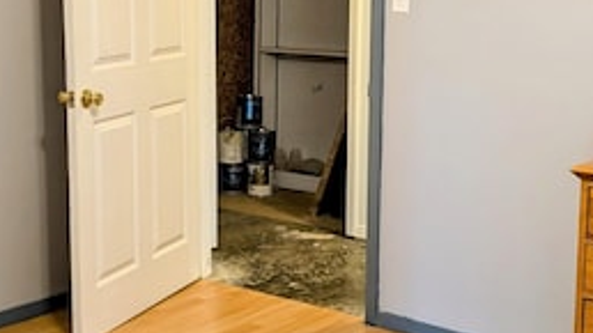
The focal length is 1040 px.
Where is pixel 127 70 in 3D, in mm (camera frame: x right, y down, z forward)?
(-606, -348, 3756)

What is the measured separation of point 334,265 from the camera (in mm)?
4681

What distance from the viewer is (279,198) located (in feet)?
19.7

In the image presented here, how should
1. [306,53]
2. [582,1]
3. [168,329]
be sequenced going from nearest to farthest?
1. [582,1]
2. [168,329]
3. [306,53]

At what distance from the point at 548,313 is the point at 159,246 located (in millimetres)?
1504

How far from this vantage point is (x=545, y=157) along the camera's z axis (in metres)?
3.38

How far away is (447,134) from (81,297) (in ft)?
4.52

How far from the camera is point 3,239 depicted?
3845 mm

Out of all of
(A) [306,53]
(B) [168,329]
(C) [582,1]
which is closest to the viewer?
(C) [582,1]

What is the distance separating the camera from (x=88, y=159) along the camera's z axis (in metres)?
3.58

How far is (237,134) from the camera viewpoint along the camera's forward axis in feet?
19.9

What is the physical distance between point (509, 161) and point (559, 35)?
1.49 ft

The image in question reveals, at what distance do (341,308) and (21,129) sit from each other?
1393 millimetres

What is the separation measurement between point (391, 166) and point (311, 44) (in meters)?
2.47

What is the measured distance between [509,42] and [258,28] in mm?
3071

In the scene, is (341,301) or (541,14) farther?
(341,301)

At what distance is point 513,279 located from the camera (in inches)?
138

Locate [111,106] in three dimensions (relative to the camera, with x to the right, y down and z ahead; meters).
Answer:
(-0.65, -0.21, 3.67)

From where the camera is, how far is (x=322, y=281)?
4.45 metres

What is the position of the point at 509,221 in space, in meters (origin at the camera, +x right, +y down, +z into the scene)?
(0.71, 0.18, 3.50)

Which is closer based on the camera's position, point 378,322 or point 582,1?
point 582,1

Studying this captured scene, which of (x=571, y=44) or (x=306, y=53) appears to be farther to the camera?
(x=306, y=53)

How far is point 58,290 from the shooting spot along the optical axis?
4.09 metres
